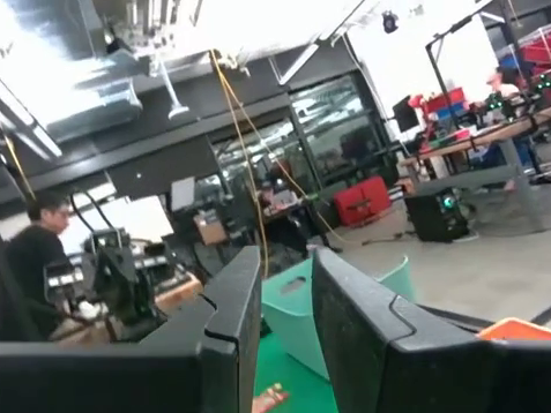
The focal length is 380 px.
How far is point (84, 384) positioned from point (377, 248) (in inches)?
177.23

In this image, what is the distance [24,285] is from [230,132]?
3.970 meters

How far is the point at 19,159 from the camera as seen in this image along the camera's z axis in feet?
14.256

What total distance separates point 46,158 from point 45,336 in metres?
3.408

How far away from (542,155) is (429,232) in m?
1.367

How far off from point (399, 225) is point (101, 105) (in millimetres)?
3929

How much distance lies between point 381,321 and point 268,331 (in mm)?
773

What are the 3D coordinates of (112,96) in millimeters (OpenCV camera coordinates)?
(-1871, -1267, 4210)

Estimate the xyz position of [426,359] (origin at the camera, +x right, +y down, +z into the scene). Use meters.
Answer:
(0.021, 0.021, 0.054)

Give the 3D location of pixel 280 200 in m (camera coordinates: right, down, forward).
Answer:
(0.052, -0.084, 4.895)

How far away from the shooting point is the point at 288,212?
187.86 inches

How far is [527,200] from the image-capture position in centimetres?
300.5

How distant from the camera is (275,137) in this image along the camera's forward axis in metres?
5.510

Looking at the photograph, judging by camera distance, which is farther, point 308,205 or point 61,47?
point 308,205

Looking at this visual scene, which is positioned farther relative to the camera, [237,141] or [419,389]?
[237,141]

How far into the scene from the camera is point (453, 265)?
3.064 m

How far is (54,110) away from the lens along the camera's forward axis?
4.017 meters

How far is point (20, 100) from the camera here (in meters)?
3.372

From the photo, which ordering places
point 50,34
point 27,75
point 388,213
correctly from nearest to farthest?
point 50,34
point 27,75
point 388,213

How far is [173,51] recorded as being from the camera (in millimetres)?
4127

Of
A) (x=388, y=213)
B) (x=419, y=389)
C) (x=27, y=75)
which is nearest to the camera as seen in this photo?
(x=419, y=389)

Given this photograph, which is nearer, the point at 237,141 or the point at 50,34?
the point at 50,34

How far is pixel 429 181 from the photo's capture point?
390.7cm
